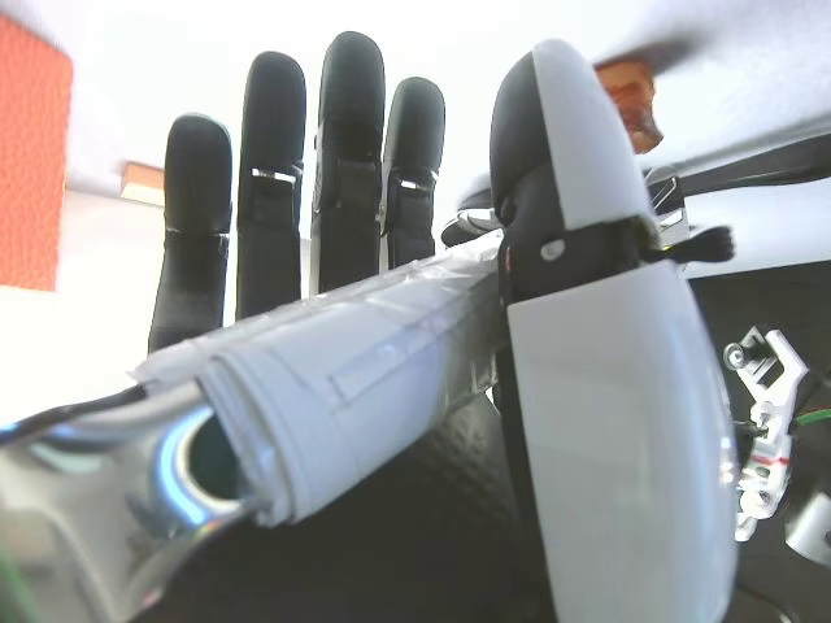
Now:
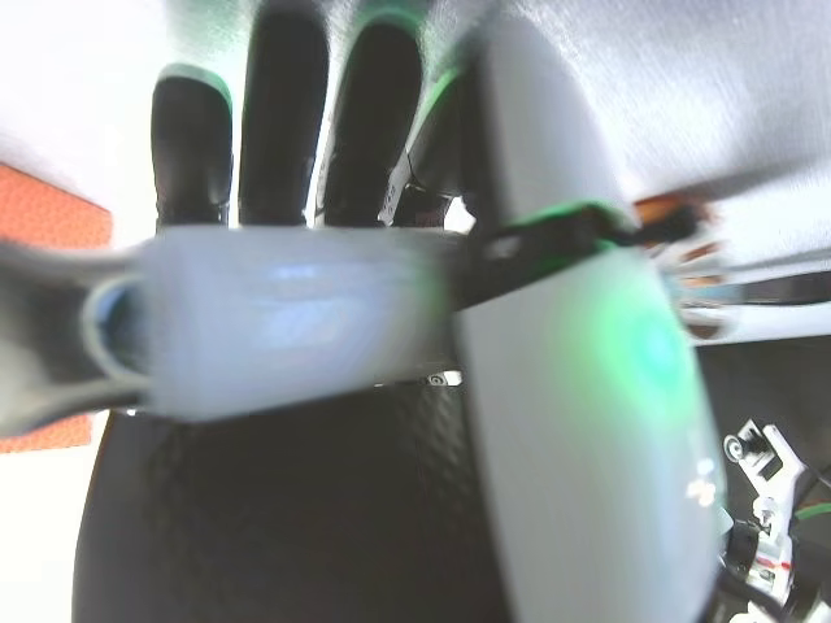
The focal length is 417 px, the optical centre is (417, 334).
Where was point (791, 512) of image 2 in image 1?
[791, 415]
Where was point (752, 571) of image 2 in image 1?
[747, 470]
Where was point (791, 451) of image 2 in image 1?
[794, 353]
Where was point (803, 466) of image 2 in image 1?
[805, 369]
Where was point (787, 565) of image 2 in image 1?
[785, 460]
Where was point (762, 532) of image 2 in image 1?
[760, 437]
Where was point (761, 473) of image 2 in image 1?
[761, 380]
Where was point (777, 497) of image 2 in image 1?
[776, 402]
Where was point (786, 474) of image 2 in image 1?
[787, 378]
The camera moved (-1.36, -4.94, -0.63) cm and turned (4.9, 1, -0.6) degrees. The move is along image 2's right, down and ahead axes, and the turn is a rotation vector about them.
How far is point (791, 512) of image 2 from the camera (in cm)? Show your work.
Match in image 1: (791, 415)
Lens distortion: too large to triangulate
Depth ≈ 30.9 cm
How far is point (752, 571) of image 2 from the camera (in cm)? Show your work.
Match in image 1: (747, 470)
Lens distortion: too large to triangulate
Depth ≈ 28.0 cm
